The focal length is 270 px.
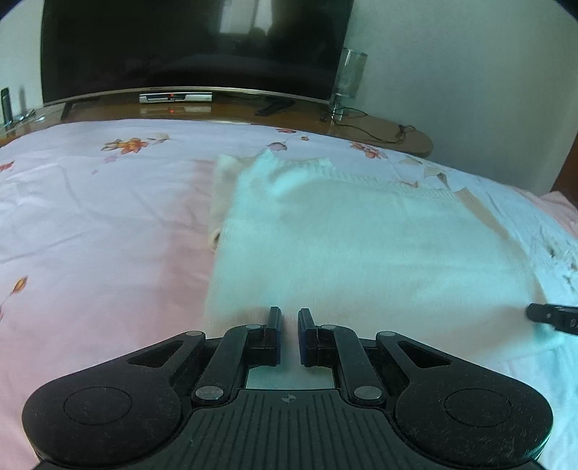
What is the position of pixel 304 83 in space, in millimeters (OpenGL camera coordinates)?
(48, 540, -758)

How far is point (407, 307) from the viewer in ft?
0.631

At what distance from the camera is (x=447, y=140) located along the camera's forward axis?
1.104 m

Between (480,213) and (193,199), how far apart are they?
1.266ft

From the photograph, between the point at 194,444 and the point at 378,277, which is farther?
the point at 378,277

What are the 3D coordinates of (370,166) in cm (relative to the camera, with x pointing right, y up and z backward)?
(12.6, 13.0, -39.4)

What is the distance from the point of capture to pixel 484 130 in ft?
3.415

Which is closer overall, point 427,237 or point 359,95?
point 427,237

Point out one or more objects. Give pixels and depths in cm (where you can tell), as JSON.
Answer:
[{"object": "white knitted garment", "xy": [343, 235], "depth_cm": 23.3}, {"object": "set-top box", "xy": [175, 98], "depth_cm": 76.6}, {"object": "dark TV", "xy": [195, 47], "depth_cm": 64.6}, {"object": "pink floral bedsheet", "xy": [90, 217], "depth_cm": 20.4}, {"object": "wooden stand", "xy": [379, 130], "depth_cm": 87.9}, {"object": "glass lamp", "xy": [349, 80]}]

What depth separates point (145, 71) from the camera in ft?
2.211

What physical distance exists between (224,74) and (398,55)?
0.732 m

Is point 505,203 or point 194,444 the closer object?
point 194,444

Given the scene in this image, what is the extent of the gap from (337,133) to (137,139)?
581 millimetres

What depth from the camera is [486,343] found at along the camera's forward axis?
174 mm

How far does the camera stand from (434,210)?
1.040 ft

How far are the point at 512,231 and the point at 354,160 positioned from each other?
0.318 metres

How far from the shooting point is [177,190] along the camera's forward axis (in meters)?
0.258

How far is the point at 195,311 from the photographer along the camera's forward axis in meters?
0.164
